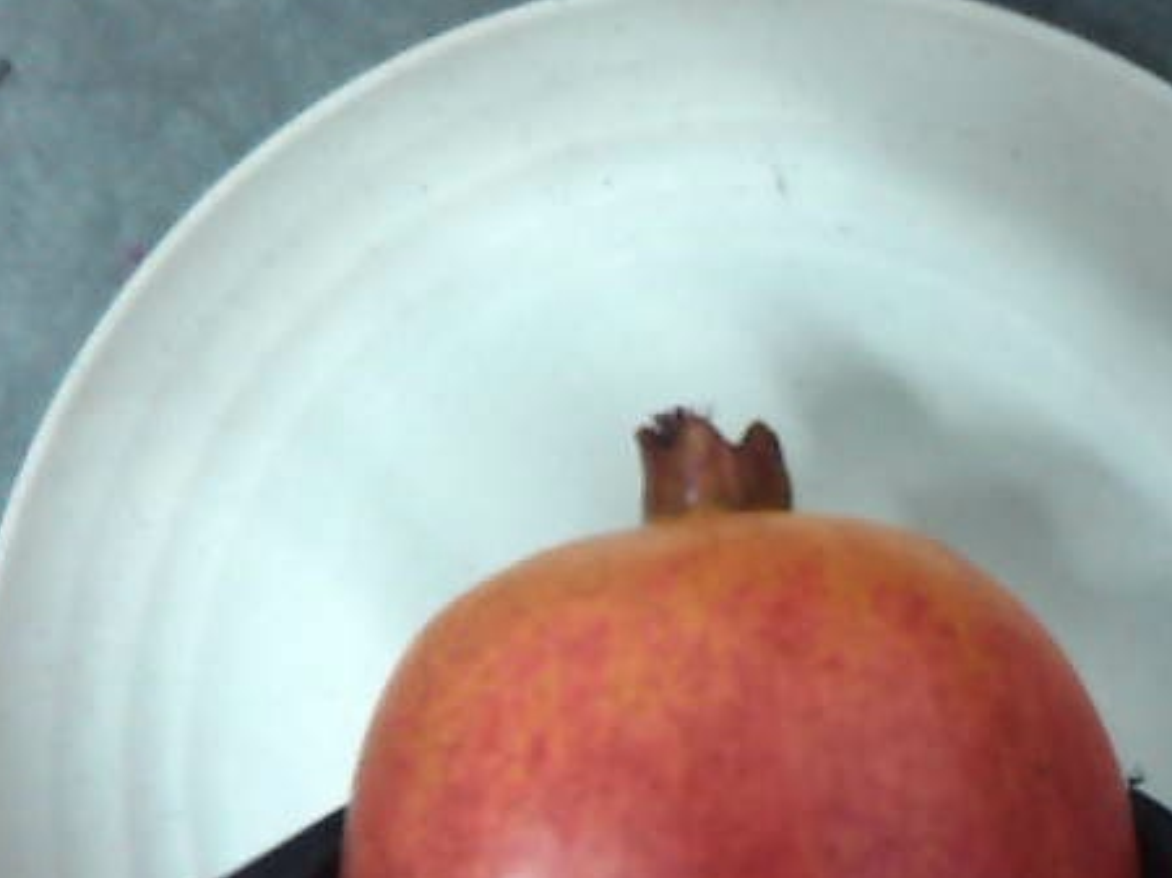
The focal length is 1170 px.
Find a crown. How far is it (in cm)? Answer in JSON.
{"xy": [712, 465], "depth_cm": 11.4}
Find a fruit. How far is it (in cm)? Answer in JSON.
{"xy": [740, 848], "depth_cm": 8.3}
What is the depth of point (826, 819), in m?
0.085
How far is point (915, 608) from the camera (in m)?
0.098
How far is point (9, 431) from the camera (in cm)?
18.7
